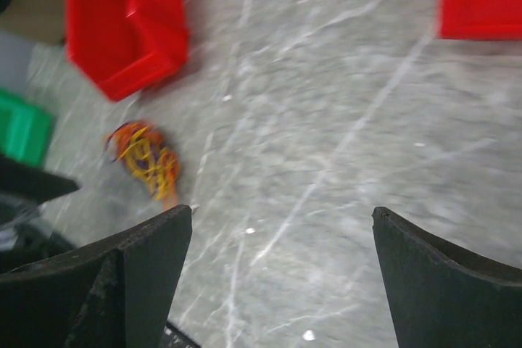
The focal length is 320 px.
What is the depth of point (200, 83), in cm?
36.0
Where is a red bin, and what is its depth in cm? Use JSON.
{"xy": [127, 34], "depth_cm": 42.3}
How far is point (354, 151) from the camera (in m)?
0.262
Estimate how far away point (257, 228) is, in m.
0.302
